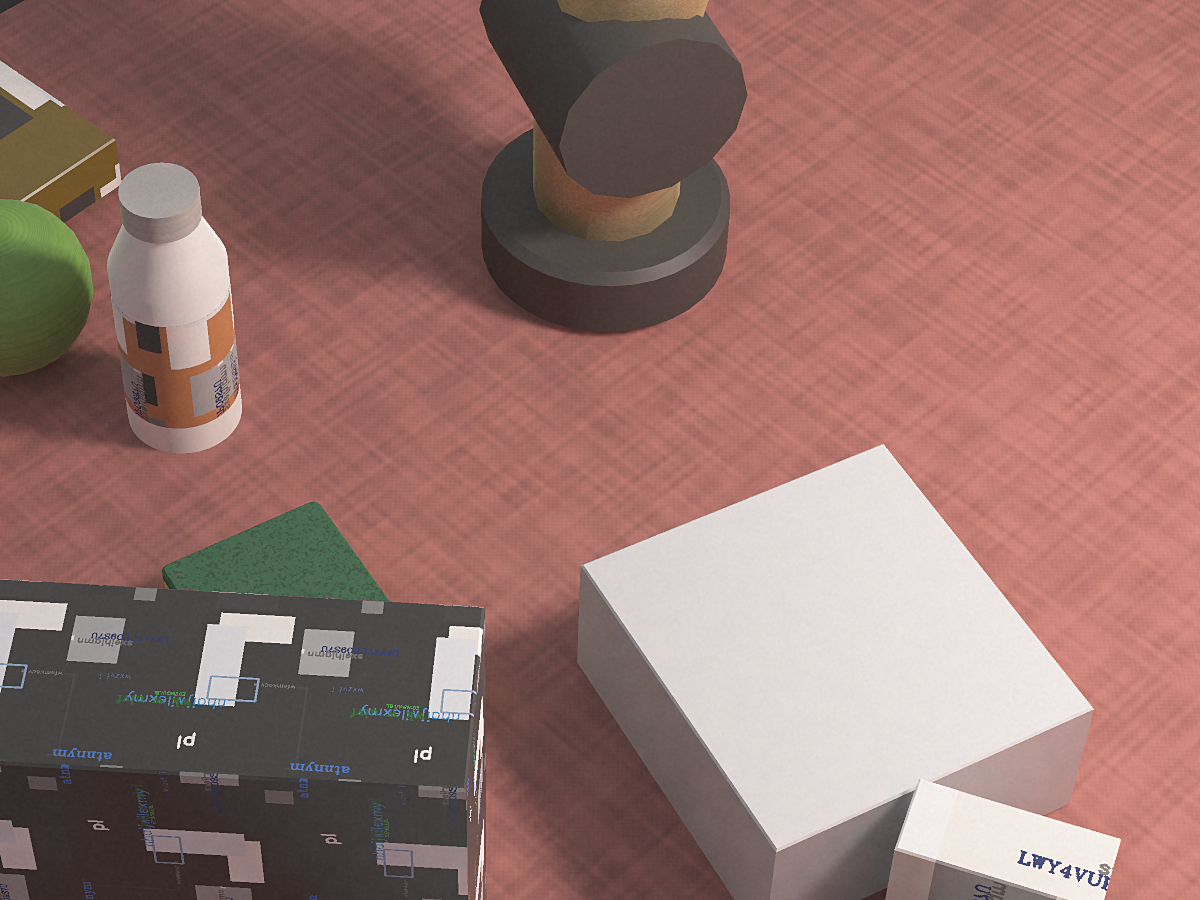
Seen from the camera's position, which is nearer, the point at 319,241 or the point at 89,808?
the point at 89,808

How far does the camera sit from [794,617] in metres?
1.046

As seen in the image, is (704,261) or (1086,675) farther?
(704,261)

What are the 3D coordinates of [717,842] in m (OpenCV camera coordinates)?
(0.041, 0.138, 1.030)

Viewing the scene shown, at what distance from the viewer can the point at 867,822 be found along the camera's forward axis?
998mm

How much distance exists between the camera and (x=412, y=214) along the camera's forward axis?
1.261 metres

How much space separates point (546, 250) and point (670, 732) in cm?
24.9

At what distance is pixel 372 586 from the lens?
1090 millimetres

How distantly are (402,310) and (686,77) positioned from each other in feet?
0.562

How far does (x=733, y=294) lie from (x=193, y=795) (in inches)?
19.14

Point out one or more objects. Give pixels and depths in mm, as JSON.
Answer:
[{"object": "bottle", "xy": [173, 314], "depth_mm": 1108}]

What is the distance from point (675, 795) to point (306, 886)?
242mm

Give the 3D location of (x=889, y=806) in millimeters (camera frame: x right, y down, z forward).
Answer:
(99, 122, 998)

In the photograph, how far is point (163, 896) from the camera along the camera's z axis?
0.847 meters

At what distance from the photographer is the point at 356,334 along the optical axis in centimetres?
121.3

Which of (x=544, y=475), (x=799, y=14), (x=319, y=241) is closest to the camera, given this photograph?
(x=544, y=475)

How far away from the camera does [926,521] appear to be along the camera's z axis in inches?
42.39

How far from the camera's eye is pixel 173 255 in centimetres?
109.6
